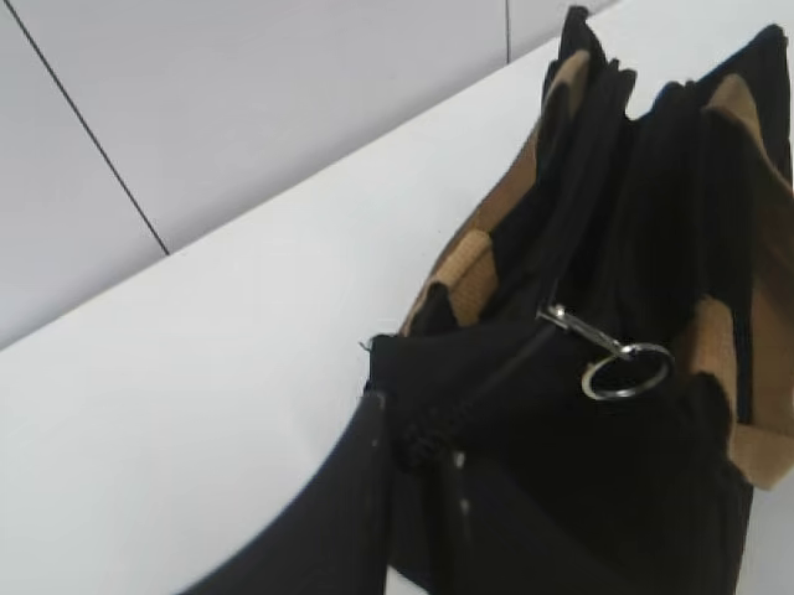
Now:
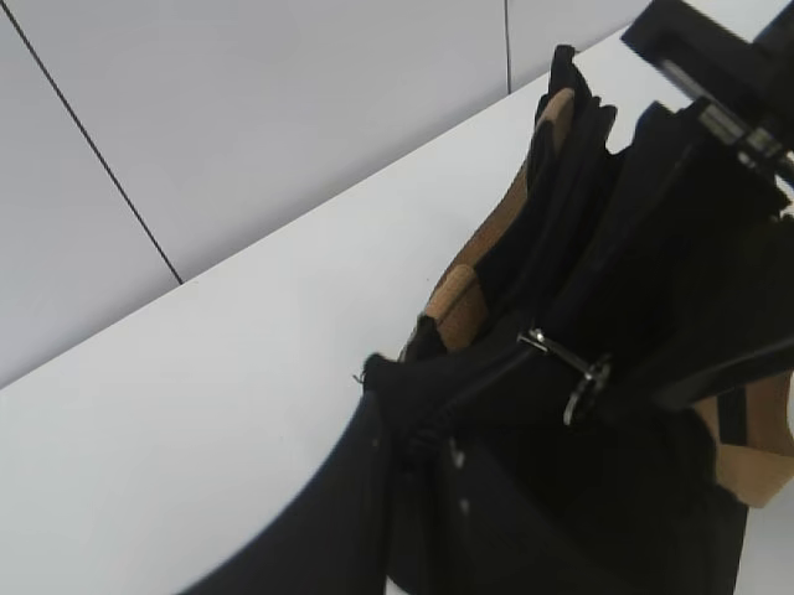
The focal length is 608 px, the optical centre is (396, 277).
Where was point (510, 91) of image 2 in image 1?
[509, 60]
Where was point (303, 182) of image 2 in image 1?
[295, 152]
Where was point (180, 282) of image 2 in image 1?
[167, 252]
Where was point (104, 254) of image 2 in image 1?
[88, 223]
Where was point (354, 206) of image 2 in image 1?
[348, 177]
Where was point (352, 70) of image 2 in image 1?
[348, 33]
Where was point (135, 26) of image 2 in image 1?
out of view
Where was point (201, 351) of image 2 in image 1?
[190, 325]
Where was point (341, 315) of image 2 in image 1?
[336, 289]
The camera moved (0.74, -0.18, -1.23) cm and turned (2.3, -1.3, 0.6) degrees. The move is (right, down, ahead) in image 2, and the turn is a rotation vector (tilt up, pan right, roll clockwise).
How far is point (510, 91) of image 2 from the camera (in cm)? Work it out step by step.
In image 1: (509, 60)
Lens distortion: small
Corrected for the turn = (509, 60) rotated by (-2.3, 1.3, -0.6) degrees = (520, 85)
Disparity in x = 520 - 510 = 10 px
Pixels from centre = 520 - 396 = 124 px
Depth = (focal length * move right - pixels from centre * move ahead) / disparity = (608 * 0.74 - 124 * (-1.23)) / 10 = (449.92 - (-152.52)) / 10 = 602.44 / 10 = 60.2 cm
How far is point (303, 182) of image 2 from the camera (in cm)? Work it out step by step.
In image 1: (295, 152)
Lens distortion: small
Corrected for the turn = (295, 152) rotated by (-2.3, 1.3, -0.6) degrees = (309, 179)
Disparity in x = 309 - 303 = 6 px, too small to triangulate
Estimated depth ≈ 52.3 cm
